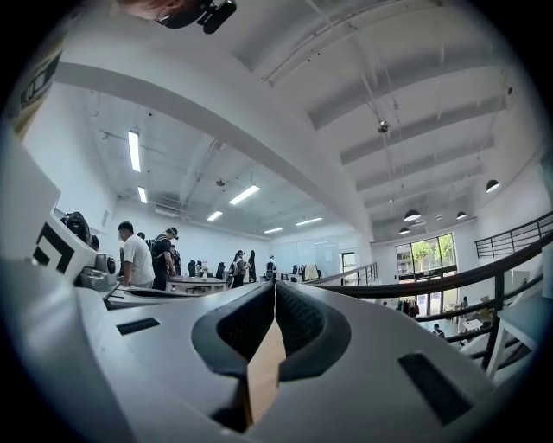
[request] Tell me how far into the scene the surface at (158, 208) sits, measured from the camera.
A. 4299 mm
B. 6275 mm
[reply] A. 4299 mm
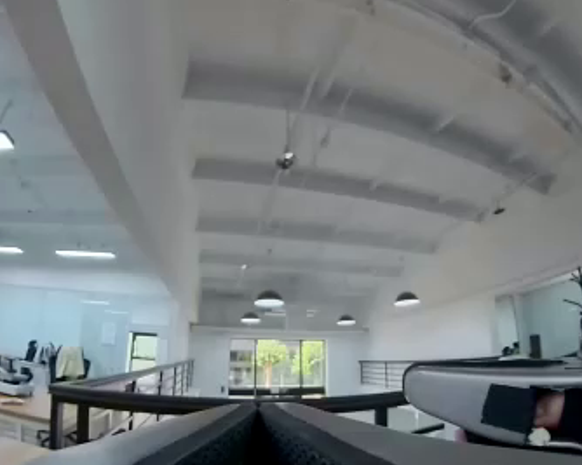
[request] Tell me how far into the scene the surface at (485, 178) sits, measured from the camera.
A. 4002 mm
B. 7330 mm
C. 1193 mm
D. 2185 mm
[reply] A. 4002 mm
